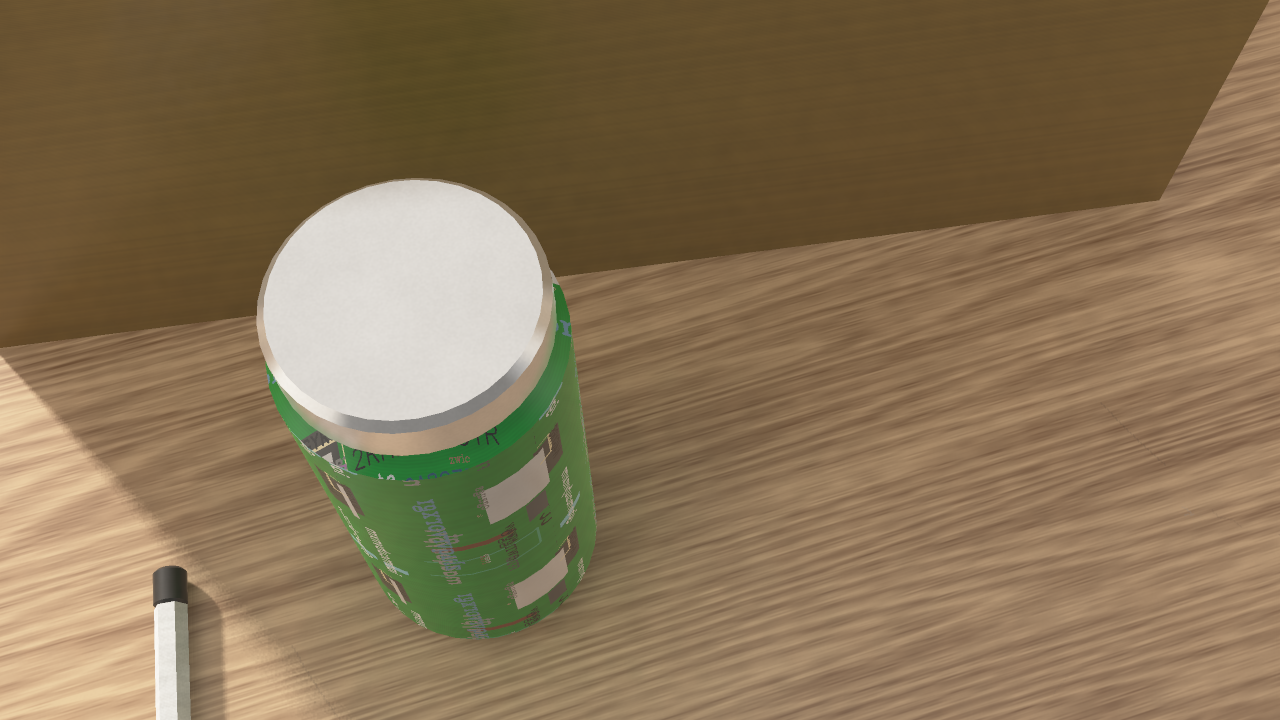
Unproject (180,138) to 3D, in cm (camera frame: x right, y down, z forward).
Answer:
(-12.6, -6.1, 37.5)

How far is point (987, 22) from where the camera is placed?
1.240 feet

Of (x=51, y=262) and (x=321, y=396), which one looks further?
(x=51, y=262)

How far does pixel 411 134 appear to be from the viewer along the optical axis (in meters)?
0.387

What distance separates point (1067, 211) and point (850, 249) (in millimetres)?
77

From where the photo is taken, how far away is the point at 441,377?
28.3cm

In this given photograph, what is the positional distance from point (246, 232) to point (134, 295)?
0.051 m

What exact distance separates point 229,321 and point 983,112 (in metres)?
0.254

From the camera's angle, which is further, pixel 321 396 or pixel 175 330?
pixel 175 330

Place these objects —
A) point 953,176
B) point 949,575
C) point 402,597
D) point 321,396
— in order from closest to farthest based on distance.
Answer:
point 321,396 < point 402,597 < point 949,575 < point 953,176

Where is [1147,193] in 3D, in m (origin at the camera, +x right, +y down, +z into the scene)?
(0.174, -0.057, 0.468)

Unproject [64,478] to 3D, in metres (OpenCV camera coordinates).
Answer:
(-0.183, 0.038, 0.432)

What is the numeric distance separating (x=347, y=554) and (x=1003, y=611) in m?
0.199

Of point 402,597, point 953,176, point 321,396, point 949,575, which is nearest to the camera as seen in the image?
point 321,396

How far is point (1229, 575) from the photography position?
409mm

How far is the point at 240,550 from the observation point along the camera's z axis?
420 millimetres

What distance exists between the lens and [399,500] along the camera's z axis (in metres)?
0.305

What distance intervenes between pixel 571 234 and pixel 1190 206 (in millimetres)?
215

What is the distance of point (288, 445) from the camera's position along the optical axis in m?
0.436

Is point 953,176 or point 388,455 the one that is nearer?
point 388,455

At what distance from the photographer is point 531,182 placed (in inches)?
16.31

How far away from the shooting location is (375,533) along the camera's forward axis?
33.2cm
